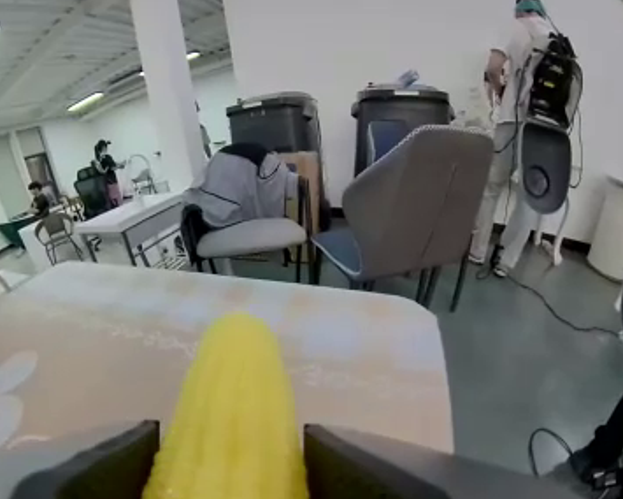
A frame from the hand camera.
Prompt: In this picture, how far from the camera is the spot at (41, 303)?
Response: Estimated at 24.1 cm.

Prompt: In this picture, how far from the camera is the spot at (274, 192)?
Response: Estimated at 120.0 cm.

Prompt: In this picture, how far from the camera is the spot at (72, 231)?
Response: Estimated at 246.3 cm.

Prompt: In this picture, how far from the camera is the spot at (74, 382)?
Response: Estimated at 14.2 cm.

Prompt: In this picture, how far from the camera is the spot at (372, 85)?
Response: Estimated at 158.0 cm.

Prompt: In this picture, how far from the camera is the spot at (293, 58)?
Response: Estimated at 201.7 cm.

